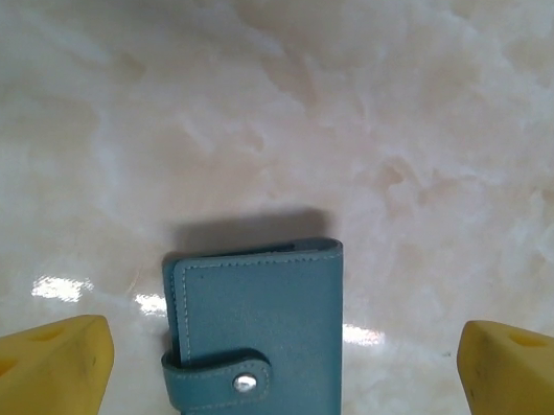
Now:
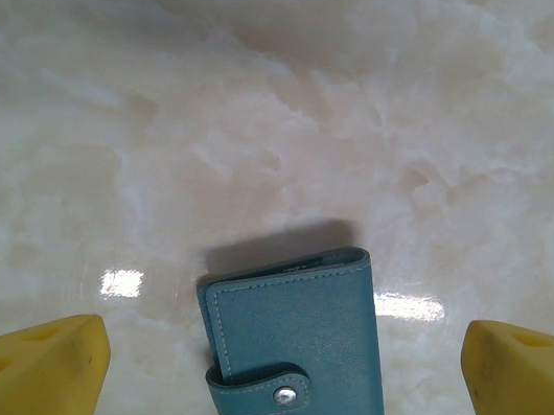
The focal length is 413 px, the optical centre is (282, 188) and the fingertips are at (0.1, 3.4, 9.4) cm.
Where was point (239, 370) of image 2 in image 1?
[199, 354]
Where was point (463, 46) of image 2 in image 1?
[446, 54]
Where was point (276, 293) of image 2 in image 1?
[247, 274]
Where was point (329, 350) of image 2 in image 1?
[294, 339]
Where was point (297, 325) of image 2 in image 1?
[264, 310]
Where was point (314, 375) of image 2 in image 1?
[276, 364]
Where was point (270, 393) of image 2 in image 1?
[229, 380]
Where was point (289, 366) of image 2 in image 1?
[252, 352]
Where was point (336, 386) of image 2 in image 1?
[297, 377]
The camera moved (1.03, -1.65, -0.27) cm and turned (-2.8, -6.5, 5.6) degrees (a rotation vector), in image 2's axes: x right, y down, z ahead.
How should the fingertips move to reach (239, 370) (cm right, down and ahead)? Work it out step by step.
In image 1: (199, 354)
Lens distortion: small
Corrected for the turn = (199, 354) rotated by (2.8, 6.5, -5.6) degrees = (263, 334)
Disparity in y = 334 - 370 = -36 px
Pixels from centre = 334 - 188 = 146 px
Depth = (focal length × move down - pixels from centre × move ahead) / disparity = (413 × (-1.65) - 146 × (-0.27)) / (-36) = (-681.45 - (-39.42)) / (-36) = -642.03 / (-36) = 17.8 cm
Right of the camera = (x - centre x) × depth / focal length = (239 - 282) × 17.8 / 413 = -1.9 cm
Down from the camera = (y - centre y) × depth / focal length = (370 - 188) × 17.8 / 413 = 7.8 cm
Offset = (right, down, depth) - fingertips = (-1.9, 7.8, 17.8) - (0.1, 3.4, 9.4) = (-2.0, 4.4, 8.4) cm
Between the fingers? no
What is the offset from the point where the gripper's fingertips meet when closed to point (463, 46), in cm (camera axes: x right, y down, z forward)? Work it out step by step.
In image 1: (446, 54)
Lens distortion: small
Corrected for the turn = (446, 54) rotated by (2.8, 6.5, -5.6) degrees = (490, 5)
Disparity in y = 5 - 46 = -41 px
Pixels from centre = 5 - 188 = -183 px
Depth = (focal length × move down - pixels from centre × move ahead) / disparity = (413 × (-1.65) - (-183) × (-0.27)) / (-41) = (-681.45 - 49.41) / (-41) = -730.86 / (-41) = 17.8 cm
Right of the camera = (x - centre x) × depth / focal length = (463 - 282) × 17.8 / 413 = 7.8 cm
Down from the camera = (y - centre y) × depth / focal length = (46 - 188) × 17.8 / 413 = -6.1 cm
Offset = (right, down, depth) - fingertips = (7.8, -6.1, 17.8) - (0.1, 3.4, 9.4) = (7.7, -9.5, 8.4) cm
Between the fingers? no
